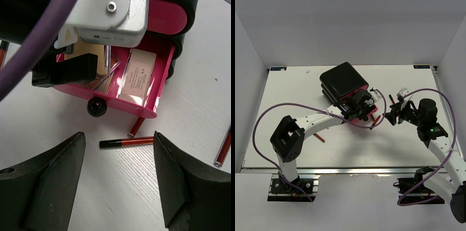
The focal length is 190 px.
### the depth at the lipstick tube seen at column 127, row 141? In cm, please.
33.8

### Sideways, where's the lipstick tube seen at column 127, row 141 compared to the fingertips? In cm, please. Positive means left.
-0.6

